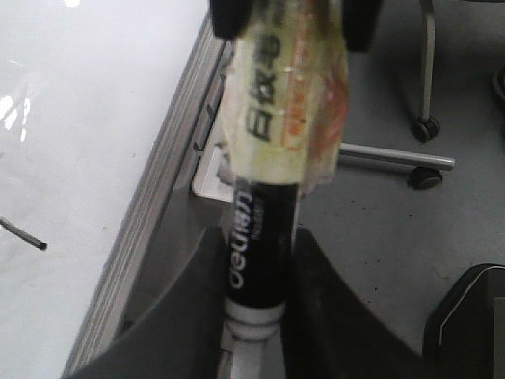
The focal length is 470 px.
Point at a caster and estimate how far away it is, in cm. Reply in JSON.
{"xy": [423, 178], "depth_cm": 104.7}
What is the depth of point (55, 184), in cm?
24.0
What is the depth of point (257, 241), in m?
0.094
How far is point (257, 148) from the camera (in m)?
0.090
